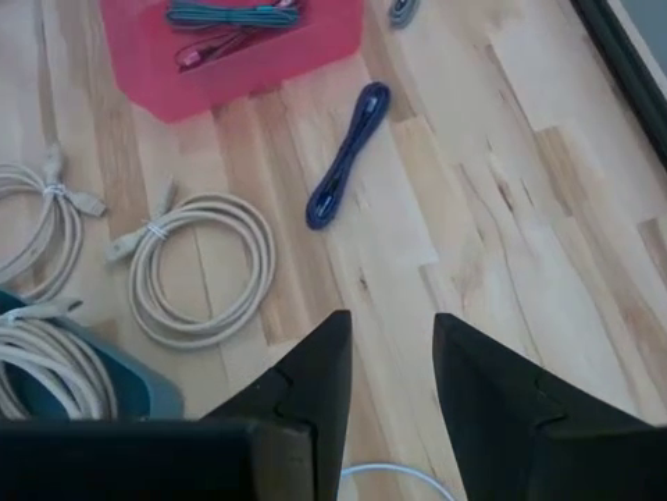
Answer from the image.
**Shift needed to aim at the teal bin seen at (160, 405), excluding any forward motion, in inches? Number only. Use signs: + is right and up.**
[-6.4, -7.2]

**Along the tool's pointing axis, how far past the tip is the teal bin, in inches? Number only.**
7.7

